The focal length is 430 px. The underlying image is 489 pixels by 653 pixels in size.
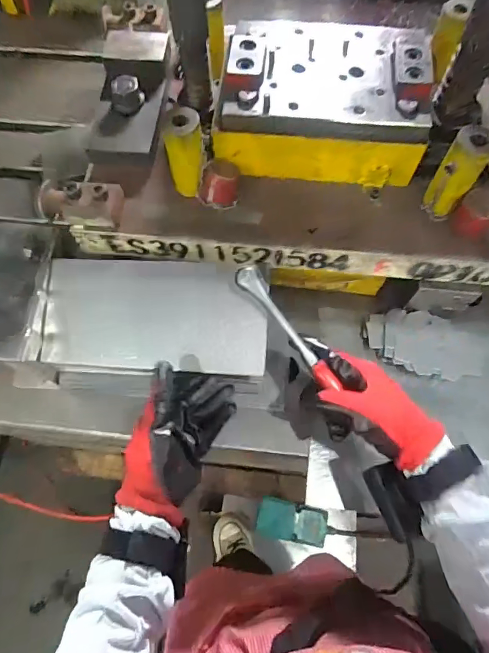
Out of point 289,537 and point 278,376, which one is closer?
point 278,376

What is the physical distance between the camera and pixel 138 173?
1.819ft

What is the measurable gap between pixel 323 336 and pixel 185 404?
22.0 centimetres

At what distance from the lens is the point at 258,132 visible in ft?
1.555

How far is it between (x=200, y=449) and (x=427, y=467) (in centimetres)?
22.3

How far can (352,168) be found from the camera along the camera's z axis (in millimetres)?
510

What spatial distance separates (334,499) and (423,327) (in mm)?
250

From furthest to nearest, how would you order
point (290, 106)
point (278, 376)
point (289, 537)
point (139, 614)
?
point (289, 537)
point (278, 376)
point (290, 106)
point (139, 614)

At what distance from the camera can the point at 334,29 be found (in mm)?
514

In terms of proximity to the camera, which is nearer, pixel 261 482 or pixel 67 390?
pixel 67 390

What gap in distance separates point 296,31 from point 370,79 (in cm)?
11.9

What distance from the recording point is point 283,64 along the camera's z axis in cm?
48.5

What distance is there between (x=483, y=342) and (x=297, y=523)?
804 mm

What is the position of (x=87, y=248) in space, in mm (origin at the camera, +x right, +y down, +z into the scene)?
(-197, -98, 537)

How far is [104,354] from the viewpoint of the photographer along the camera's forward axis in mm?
516

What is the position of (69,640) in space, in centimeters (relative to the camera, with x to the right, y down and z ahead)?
(-13.2, 23.7, 32.4)

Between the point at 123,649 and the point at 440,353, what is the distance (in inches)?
18.21

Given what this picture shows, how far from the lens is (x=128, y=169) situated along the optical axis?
1.806 ft

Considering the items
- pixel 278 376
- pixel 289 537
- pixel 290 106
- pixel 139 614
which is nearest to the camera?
pixel 139 614

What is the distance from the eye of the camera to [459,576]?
14.42 inches

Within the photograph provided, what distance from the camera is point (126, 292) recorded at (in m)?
0.525

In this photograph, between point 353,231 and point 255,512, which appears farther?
point 255,512

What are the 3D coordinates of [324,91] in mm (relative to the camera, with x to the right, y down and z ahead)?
(88, -259, 472)
